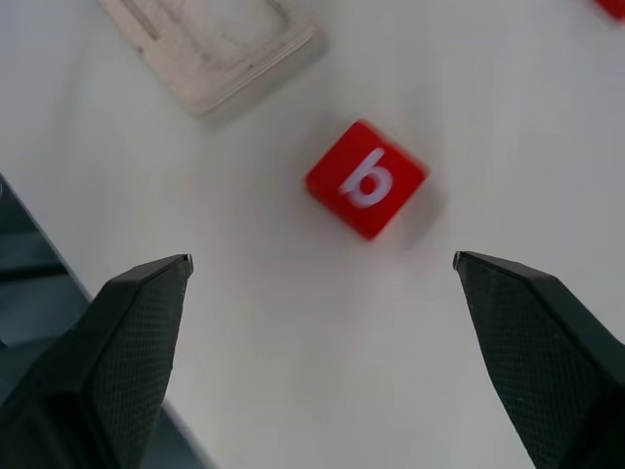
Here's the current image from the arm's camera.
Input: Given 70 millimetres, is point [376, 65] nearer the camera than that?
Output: No
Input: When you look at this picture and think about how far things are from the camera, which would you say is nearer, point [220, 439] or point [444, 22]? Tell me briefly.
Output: The closer one is point [220, 439].
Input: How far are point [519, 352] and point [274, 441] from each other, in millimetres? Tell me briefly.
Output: About 112 millimetres, straight-line.
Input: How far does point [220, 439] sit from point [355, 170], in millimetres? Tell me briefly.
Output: Roughly 118 millimetres in a straight line.
